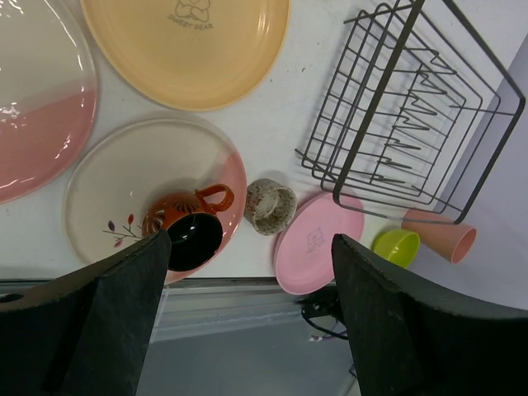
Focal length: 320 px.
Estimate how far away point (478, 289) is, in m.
0.74
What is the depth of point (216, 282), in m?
0.48
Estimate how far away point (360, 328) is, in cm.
10.8
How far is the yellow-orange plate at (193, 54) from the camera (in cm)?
32.6
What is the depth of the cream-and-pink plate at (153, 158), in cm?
35.4
